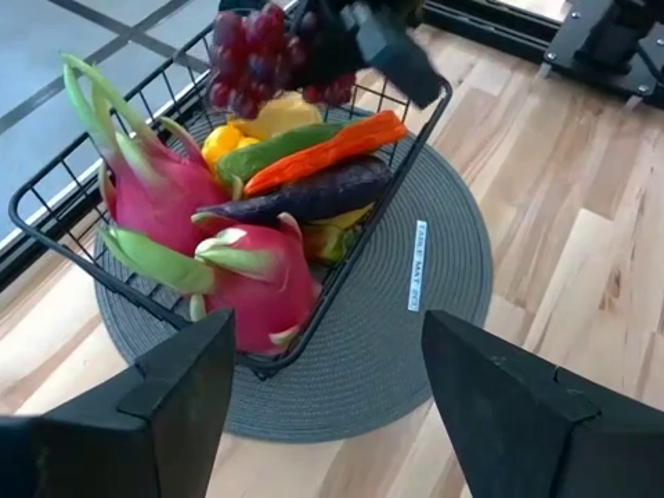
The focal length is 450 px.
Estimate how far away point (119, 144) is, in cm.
30.4
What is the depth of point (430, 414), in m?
0.342
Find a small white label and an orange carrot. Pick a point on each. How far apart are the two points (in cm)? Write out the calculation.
Small white label: at (418, 266), depth: about 40.7 cm
Orange carrot: at (328, 147), depth: about 35.2 cm
Difference in the image plane: about 12.8 cm
Depth difference = 40.7 - 35.2 = 5.5 cm
Straight-line distance = sqrt(difference in the image plane^2 + depth difference^2) = sqrt(12.8^2 + 5.5^2) = 13.9 cm
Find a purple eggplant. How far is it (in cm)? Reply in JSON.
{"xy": [295, 201], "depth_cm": 33.2}
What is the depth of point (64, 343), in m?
0.370
